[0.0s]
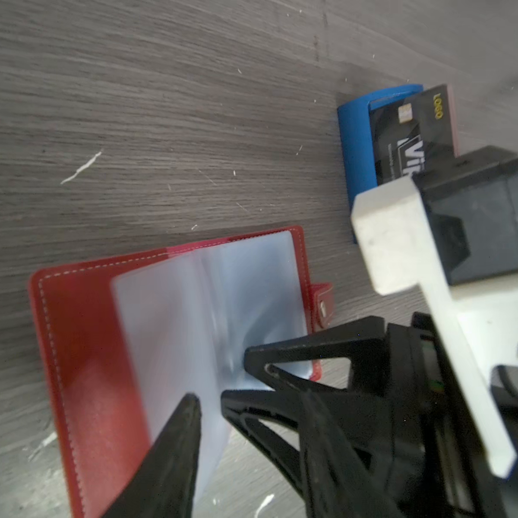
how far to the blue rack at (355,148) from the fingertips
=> Approximately 7.9 inches.
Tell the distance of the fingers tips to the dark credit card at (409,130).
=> Estimated at 8.4 inches.
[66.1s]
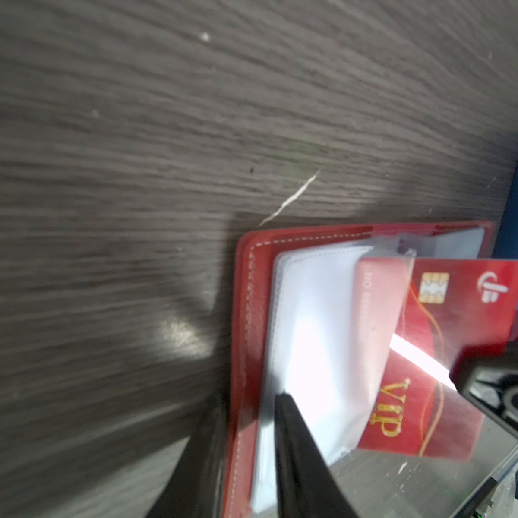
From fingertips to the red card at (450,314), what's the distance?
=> About 3.0 inches from the red card at (450,314).
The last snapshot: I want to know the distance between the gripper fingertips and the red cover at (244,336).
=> approx 1.1 inches
